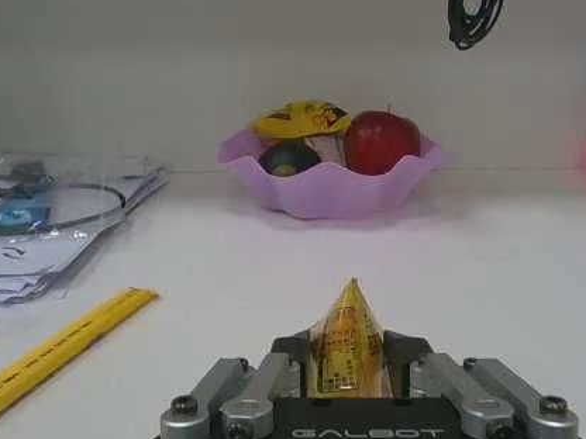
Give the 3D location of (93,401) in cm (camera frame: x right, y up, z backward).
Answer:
(-9.4, -8.6, -26.4)

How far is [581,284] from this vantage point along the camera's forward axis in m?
0.36

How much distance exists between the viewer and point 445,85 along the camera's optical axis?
2.048 ft

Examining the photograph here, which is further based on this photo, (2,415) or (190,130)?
(190,130)

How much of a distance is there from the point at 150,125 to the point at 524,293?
0.45m

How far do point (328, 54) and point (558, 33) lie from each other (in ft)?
0.85

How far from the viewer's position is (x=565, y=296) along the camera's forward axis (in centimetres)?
35.0

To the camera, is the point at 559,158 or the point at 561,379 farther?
the point at 559,158

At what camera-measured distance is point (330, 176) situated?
0.45m

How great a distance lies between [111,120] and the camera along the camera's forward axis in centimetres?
64.0

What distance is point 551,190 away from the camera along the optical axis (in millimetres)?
577

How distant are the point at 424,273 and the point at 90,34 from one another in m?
0.45

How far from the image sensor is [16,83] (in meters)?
0.63

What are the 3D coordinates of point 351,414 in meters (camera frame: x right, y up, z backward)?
(0.015, -0.048, -0.135)

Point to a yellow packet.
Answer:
[345,338]

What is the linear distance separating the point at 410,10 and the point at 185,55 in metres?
0.25

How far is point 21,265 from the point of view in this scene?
0.38 meters

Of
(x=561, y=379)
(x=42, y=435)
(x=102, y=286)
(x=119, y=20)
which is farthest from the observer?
(x=119, y=20)
